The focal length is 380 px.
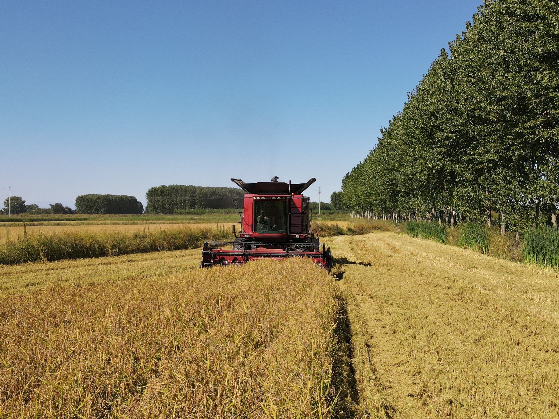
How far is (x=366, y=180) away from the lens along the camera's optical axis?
5460 cm

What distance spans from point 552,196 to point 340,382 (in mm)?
13505

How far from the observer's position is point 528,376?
5206 mm

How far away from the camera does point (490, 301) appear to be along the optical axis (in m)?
9.17

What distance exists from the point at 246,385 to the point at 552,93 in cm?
1536

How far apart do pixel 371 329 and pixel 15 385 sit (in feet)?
19.4

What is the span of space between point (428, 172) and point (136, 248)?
65.1 feet

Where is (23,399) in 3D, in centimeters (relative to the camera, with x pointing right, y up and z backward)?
(-228, -170, -328)

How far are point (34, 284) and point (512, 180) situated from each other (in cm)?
1993

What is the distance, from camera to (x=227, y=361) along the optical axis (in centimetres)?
408

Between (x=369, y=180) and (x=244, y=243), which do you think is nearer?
(x=244, y=243)

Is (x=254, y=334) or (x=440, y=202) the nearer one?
(x=254, y=334)

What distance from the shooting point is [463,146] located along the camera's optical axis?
2334 centimetres

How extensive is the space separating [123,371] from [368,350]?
13.1ft

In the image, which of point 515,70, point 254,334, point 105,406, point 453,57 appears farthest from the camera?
point 453,57

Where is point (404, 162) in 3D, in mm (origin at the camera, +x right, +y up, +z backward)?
(10629, 3979, -32668)

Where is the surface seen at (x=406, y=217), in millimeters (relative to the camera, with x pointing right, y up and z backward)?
(16121, -1147, -48430)

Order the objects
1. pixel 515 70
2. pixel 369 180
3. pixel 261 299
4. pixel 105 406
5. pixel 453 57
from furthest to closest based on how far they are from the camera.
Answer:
1. pixel 369 180
2. pixel 453 57
3. pixel 515 70
4. pixel 261 299
5. pixel 105 406

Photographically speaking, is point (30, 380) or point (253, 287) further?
point (253, 287)

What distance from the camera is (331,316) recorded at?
6.24 meters

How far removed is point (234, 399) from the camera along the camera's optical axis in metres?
3.19

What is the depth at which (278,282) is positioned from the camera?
848cm

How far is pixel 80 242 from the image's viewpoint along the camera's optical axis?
65.9ft
